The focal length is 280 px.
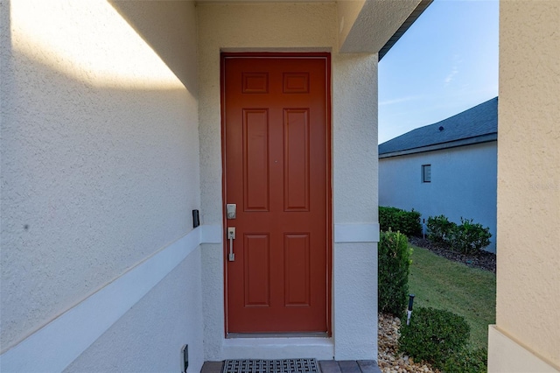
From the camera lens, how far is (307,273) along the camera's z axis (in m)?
2.57

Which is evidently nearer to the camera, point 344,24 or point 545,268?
point 545,268

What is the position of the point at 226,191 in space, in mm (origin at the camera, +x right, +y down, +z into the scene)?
(-487, 44, 2535)

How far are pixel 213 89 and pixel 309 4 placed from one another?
1.09 m

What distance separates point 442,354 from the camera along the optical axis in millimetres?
2363

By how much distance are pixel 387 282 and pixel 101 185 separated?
3.18 m

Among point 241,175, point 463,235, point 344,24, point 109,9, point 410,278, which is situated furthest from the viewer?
point 463,235

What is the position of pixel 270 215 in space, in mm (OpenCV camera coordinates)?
(-84, 267, 2555)

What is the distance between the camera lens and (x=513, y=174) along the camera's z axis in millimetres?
751

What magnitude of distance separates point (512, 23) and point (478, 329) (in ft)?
12.1

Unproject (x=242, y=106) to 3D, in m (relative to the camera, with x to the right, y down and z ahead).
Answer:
(-0.34, -0.72, 2.53)

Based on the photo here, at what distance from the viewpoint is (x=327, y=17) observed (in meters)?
2.38

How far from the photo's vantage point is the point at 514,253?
74 cm

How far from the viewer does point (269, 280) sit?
257cm

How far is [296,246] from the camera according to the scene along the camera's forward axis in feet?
8.40

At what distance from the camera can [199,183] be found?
2418mm

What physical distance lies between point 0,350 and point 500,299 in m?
1.25

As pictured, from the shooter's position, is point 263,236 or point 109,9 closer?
point 109,9

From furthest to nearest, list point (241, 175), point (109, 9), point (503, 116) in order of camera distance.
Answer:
point (241, 175) > point (109, 9) > point (503, 116)

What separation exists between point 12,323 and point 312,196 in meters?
2.13

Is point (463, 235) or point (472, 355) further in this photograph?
point (463, 235)

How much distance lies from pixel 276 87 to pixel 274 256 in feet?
5.03

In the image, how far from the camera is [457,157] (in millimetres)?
7676
